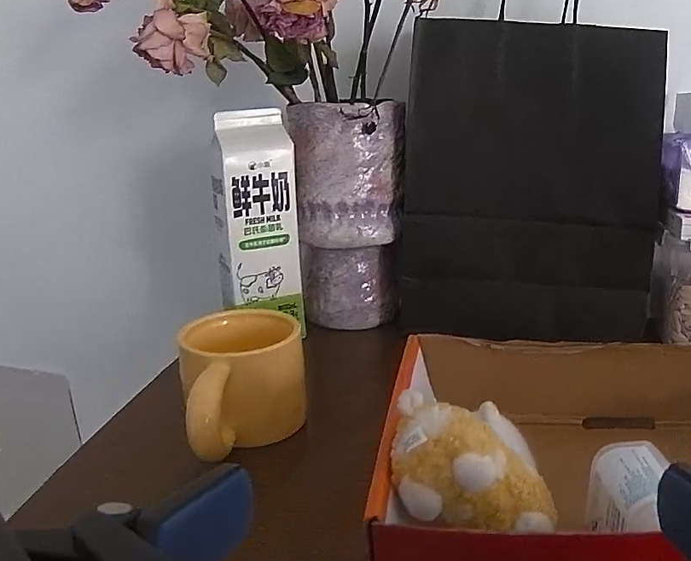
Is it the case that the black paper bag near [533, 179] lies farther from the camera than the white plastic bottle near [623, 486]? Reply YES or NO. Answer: YES
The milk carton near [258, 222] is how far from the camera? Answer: 62.0 cm
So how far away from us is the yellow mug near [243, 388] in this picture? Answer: 44.4 cm
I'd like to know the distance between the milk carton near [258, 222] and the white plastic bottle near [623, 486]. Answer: 43.4 cm
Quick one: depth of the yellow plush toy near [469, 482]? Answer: 28.2 cm
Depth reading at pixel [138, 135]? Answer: 81.2 cm
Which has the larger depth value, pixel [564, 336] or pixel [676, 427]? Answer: pixel [564, 336]
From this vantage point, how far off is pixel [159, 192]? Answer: 82.6 cm
